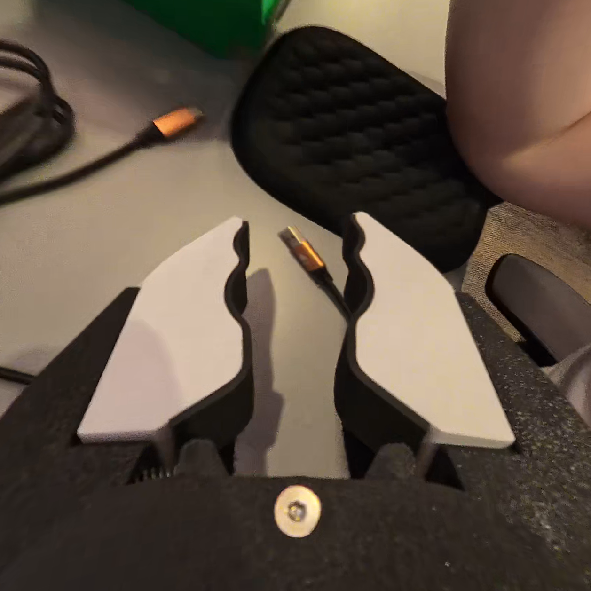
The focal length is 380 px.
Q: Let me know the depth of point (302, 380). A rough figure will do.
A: 9 in
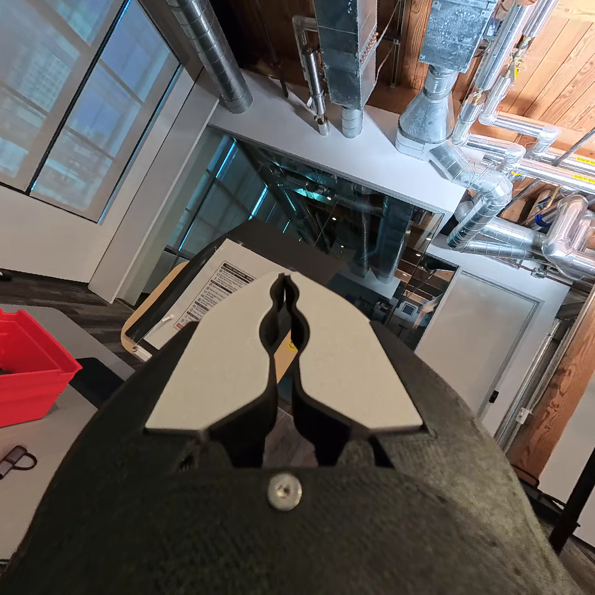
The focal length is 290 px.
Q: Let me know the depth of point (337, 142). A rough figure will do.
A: 118 in
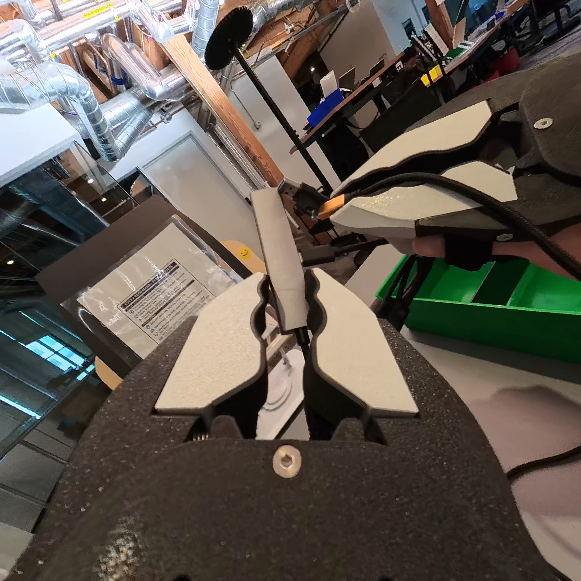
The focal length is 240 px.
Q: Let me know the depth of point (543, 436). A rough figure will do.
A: 10 in
